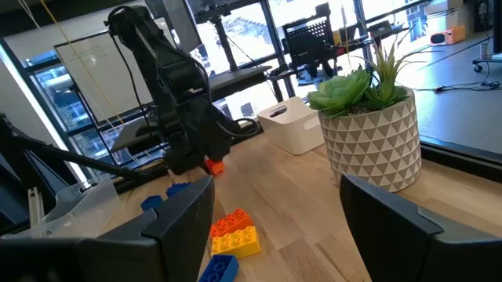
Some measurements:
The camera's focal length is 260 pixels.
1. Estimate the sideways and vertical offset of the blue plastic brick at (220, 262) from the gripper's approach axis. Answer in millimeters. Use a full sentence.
To center the blue plastic brick at (220, 262) on the tool axis, the gripper moves 54 mm to the left and 196 mm down.
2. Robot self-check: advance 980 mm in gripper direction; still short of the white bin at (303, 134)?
No.
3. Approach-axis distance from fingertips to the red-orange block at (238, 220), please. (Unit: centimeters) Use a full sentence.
The red-orange block at (238, 220) lies ahead of the gripper tips, along the gripper axis, by 22.3 cm.
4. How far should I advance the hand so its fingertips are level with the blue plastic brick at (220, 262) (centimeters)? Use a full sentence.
The approach-axis offset between the TCP and the blue plastic brick at (220, 262) is 14.5 cm.
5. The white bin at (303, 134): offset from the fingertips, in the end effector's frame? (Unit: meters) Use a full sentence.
In the end effector's own frame, reaching the white bin at (303, 134) takes a move of 0.093 m to the right, 0.122 m down and 0.423 m forward.
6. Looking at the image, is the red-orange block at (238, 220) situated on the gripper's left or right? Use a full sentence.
The side of the gripper that the red-orange block at (238, 220) is on is the left.
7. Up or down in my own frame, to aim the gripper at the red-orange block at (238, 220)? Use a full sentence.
In the gripper's frame, pointing straight at the red-orange block at (238, 220) requires the gripper to move down.
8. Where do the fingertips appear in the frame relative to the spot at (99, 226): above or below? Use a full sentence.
The fingertips appear above the spot at (99, 226) in the frame.
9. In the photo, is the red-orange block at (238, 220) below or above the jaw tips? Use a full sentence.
The red-orange block at (238, 220) appears below the jaw tips in the photo.
